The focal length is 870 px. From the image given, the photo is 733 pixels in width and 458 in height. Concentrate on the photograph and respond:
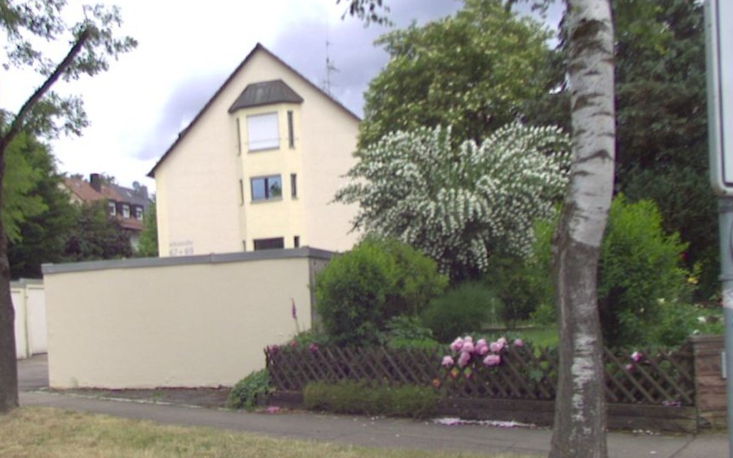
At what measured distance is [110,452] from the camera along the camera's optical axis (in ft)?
27.9

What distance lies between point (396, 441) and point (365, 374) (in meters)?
2.77

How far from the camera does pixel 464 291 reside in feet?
53.1

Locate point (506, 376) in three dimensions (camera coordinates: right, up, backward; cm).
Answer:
(166, -174, -1071)

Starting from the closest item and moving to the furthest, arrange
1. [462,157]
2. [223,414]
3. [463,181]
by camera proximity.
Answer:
[223,414] → [463,181] → [462,157]

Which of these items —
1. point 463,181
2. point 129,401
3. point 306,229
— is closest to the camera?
point 129,401

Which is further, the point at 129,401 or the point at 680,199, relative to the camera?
the point at 680,199

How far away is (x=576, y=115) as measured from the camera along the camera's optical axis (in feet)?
21.5

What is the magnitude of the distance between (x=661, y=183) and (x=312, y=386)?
10.4 meters

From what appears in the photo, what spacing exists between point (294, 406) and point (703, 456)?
5.88 m

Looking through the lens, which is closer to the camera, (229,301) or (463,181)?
(229,301)

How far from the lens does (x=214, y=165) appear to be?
40.0 m

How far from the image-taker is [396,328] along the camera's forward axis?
1496 cm

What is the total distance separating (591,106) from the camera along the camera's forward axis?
6.45 metres

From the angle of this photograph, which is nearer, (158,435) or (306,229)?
(158,435)

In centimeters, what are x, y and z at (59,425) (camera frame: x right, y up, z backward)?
(-386, -238, -1036)

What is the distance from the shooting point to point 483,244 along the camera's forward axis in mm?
16579

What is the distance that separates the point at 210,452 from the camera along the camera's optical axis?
8.32 m

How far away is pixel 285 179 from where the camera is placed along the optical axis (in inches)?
1522

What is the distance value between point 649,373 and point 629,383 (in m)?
0.92

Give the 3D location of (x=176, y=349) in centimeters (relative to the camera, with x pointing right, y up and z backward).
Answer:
(-357, -219, -1590)

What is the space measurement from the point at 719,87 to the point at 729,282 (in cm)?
103

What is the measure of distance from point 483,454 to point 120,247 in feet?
138
